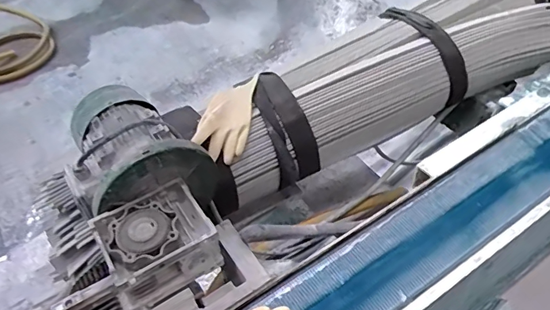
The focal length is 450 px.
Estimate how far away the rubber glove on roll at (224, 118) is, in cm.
92.5
